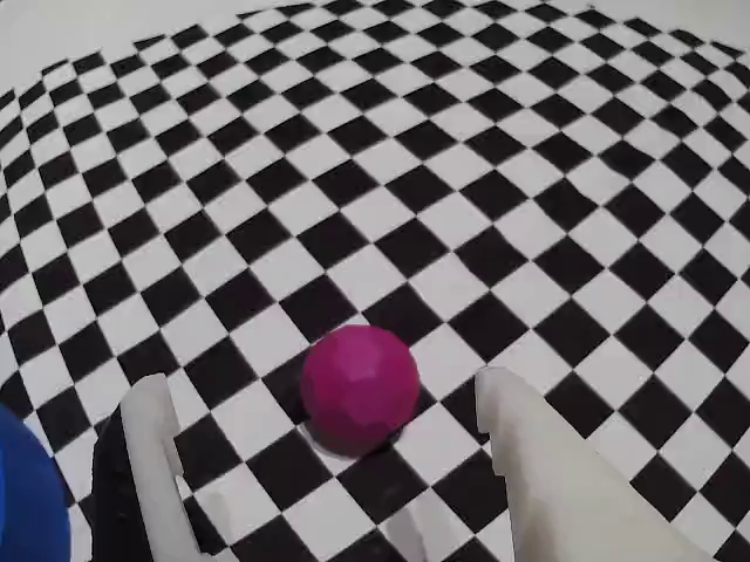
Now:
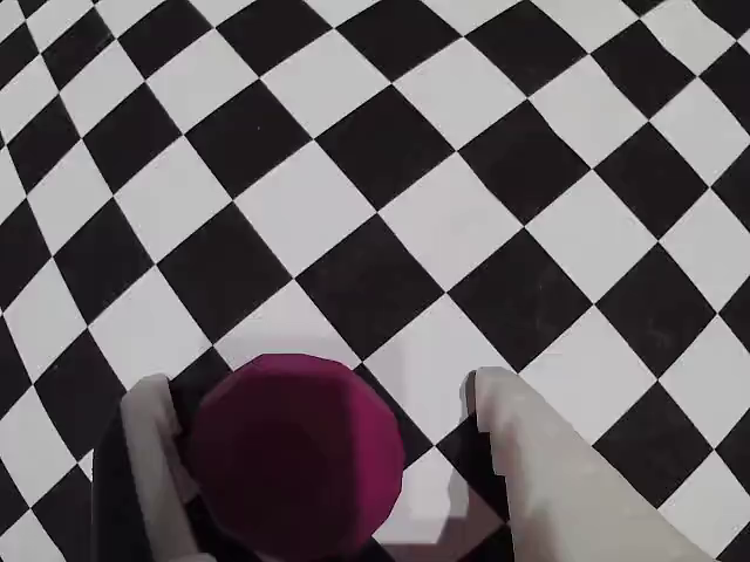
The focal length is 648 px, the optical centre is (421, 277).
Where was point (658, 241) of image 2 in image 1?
[571, 296]
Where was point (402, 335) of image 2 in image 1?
[420, 342]
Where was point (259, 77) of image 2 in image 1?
[339, 210]
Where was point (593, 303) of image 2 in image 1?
[531, 328]
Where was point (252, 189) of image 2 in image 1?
[336, 267]
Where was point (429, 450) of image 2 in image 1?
[435, 402]
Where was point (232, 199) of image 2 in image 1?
[324, 272]
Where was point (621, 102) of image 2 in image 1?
[550, 224]
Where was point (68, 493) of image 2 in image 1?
[197, 432]
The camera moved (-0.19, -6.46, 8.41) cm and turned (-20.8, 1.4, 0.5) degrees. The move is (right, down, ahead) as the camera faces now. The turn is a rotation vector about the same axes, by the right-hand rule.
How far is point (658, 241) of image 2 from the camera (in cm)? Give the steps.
Same point in image 1: (571, 296)
Lens distortion: too large to triangulate
Depth: about 12.3 cm
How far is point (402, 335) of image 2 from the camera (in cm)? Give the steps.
Same point in image 1: (420, 342)
Lens distortion: small
Corrected for the turn = (420, 342) rotated by (20.8, -1.4, -0.5) degrees = (403, 103)
Disparity in y = 103 - 335 = -232 px
Pixels from centre = 103 - 277 = -174 px
Depth = (focal length * move down - pixels from centre * move ahead) / disparity = (648 * (-6.46) - (-174) * 8.41) / (-232) = (-4186.08 - (-1463.34)) / (-232) = -2722.74 / (-232) = 11.7 cm
